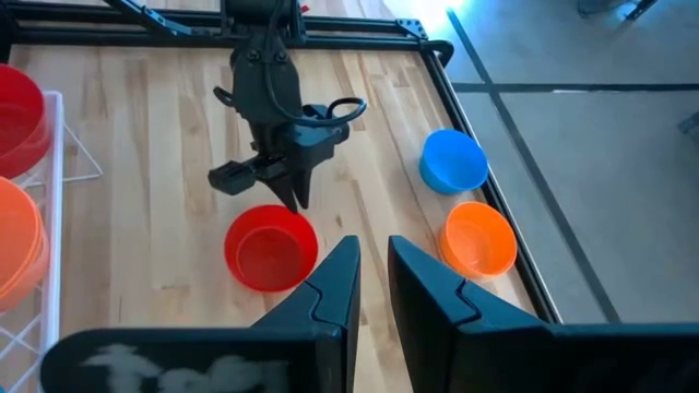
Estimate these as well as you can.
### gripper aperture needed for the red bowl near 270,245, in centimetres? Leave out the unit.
11.9

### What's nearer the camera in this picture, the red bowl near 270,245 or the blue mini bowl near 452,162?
red bowl

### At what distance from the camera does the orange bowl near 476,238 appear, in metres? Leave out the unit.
0.587

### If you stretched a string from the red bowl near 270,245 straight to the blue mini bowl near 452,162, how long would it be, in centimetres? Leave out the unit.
35.4

